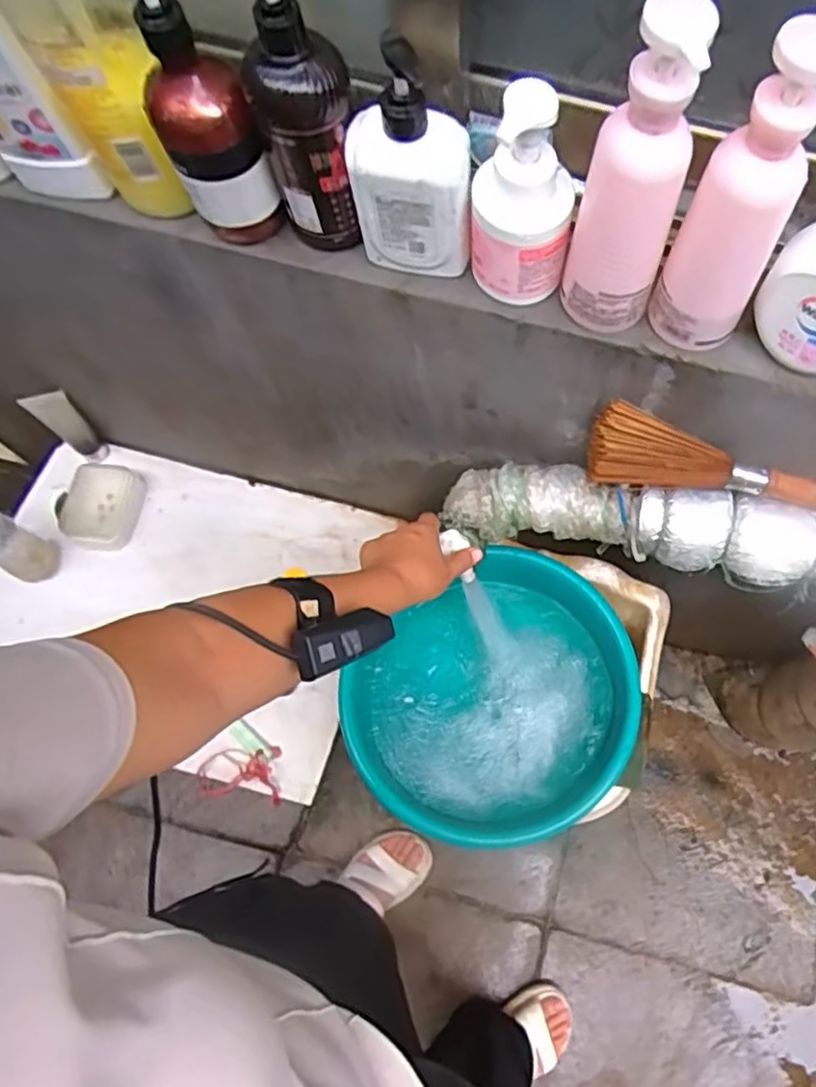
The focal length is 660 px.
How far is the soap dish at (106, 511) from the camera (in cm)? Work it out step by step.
Opposite edges: (56, 506), (143, 506)
Physical span: about 13.7 cm
Span in pixels = 143 - 56 = 87 px
Distance = focal length * physical span / span in pixels = 660 * 13.7 / 87 = 103.9 cm
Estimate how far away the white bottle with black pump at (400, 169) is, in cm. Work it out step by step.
Opposite edges: (404, 37), (404, 273)
Physical span: about 17.7 cm
Span in pixels = 273 - 37 = 236 px
Distance = focal length * physical span / span in pixels = 660 * 17.7 / 236 = 49.5 cm
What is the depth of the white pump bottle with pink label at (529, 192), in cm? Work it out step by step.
Opposite edges: (522, 77), (522, 308)
Physical span: about 17.3 cm
Span in pixels = 308 - 77 = 231 px
Distance = focal length * physical span / span in pixels = 660 * 17.3 / 231 = 49.4 cm
